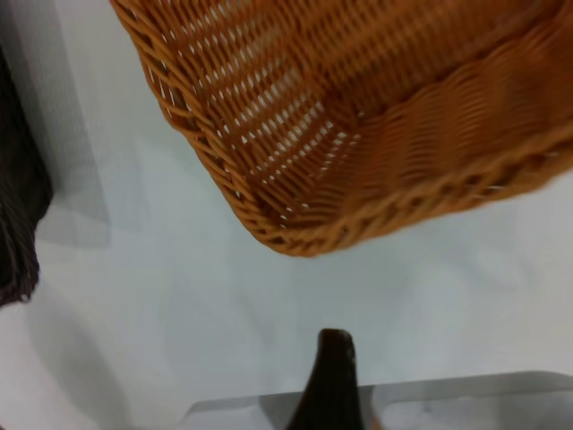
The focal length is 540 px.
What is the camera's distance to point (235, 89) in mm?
265

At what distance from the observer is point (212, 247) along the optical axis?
0.411 meters

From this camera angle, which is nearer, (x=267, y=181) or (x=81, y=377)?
(x=267, y=181)

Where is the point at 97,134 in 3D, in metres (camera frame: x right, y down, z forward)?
(-0.141, -0.065, 0.419)

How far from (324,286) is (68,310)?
29.9cm

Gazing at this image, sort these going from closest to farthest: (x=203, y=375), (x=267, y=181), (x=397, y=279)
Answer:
(x=267, y=181)
(x=397, y=279)
(x=203, y=375)

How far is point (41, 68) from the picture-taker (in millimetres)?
417

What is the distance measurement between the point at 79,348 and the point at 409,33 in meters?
0.462

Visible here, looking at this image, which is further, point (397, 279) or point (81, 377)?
point (81, 377)

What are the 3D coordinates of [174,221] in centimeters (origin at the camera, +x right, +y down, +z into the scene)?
(-8.3, 0.2, 41.9)

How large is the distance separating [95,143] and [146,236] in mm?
82

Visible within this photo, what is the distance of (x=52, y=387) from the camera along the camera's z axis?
24.92 inches

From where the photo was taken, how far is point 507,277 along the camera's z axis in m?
0.307

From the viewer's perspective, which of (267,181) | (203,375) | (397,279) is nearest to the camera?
(267,181)

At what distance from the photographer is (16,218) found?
0.383m

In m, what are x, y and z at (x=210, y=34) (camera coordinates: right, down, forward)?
(-0.034, -0.088, 0.261)

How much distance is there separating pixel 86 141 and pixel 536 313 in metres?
0.338

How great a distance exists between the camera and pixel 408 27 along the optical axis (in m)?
0.271

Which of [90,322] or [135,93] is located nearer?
[135,93]

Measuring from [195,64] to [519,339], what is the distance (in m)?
0.237

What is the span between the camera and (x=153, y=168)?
1.331 ft

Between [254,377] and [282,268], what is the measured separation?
12.0 centimetres

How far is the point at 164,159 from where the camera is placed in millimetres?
396
